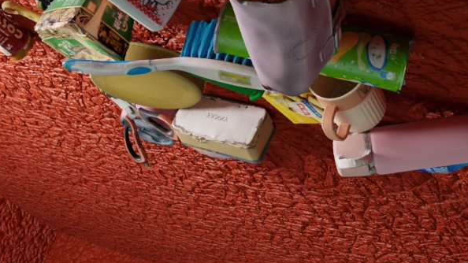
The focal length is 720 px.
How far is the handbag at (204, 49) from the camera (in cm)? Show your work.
Opposite edges: (190, 23), (253, 100)
Real size parallel to the image plane ≈ 14.7 cm
Size in the image = sqrt((253 - 190)^2 + (100 - 23)^2) = 99 px
Distance from the camera = focal length * real size / size in the image = 720 * 14.7 / 99 = 106.9 cm
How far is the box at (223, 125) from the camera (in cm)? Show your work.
Opposite edges: (174, 117), (271, 138)
Real size parallel to the image plane ≈ 17.5 cm
Size in the image = sqrt((271 - 174)^2 + (138 - 117)^2) = 99 px
Distance from the camera = focal length * real size / size in the image = 720 * 17.5 / 99 = 127.3 cm
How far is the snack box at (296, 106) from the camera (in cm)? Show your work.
Opposite edges: (263, 93), (320, 122)
Real size parallel to the image plane ≈ 9.9 cm
Size in the image = sqrt((320 - 263)^2 + (122 - 93)^2) = 64 px
Distance from the camera = focal length * real size / size in the image = 720 * 9.9 / 64 = 111.4 cm
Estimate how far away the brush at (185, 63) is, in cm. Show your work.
Opposite edges: (64, 61), (264, 89)
Real size parallel to the image plane ≈ 27.2 cm
Size in the image = sqrt((264 - 64)^2 + (89 - 61)^2) = 202 px
Distance from the camera = focal length * real size / size in the image = 720 * 27.2 / 202 = 97.0 cm
